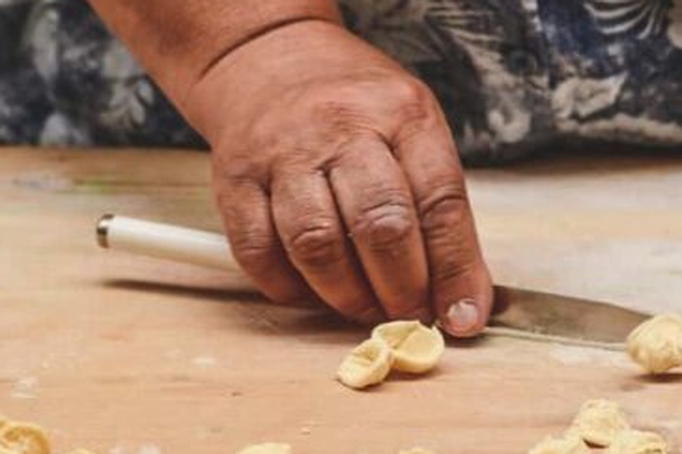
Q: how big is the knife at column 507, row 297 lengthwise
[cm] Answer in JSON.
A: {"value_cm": 21.3}
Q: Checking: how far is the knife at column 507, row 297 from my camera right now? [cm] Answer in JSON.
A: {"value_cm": 115.1}
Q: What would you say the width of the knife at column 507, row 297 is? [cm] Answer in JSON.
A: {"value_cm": 1.8}
